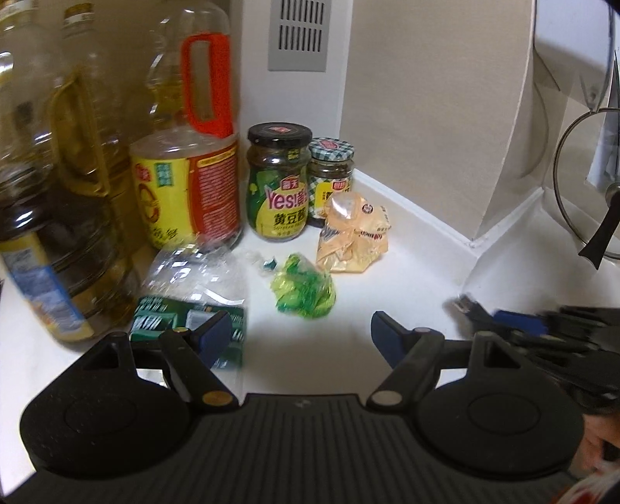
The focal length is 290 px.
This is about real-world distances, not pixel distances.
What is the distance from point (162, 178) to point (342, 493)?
244 millimetres

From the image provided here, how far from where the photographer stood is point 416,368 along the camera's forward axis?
0.239 feet

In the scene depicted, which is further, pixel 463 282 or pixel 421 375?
pixel 463 282

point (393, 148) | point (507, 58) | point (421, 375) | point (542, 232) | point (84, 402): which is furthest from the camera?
point (542, 232)

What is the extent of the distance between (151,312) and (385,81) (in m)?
0.328

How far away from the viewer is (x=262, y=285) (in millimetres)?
274

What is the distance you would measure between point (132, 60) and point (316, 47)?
0.676 ft

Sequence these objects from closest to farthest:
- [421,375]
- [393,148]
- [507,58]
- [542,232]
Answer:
[421,375]
[507,58]
[393,148]
[542,232]

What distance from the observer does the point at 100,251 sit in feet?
0.567

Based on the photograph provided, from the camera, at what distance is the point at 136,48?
0.562 ft

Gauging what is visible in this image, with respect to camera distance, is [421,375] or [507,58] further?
[507,58]

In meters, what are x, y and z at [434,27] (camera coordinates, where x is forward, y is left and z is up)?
(0.203, -0.131, 0.215)

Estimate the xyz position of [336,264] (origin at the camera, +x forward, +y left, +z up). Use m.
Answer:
(0.284, -0.033, -0.018)

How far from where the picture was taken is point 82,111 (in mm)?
134

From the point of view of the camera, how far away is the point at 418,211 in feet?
0.983

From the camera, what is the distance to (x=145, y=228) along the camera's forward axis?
0.262 metres

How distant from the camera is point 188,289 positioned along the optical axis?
22.9cm

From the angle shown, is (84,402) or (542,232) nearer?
(84,402)

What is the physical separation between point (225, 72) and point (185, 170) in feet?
0.295

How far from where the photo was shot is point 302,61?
0.939ft

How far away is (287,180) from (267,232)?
63 mm

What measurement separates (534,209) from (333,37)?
1.584 ft

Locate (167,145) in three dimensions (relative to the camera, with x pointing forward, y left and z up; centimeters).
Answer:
(21.2, 11.1, 8.4)
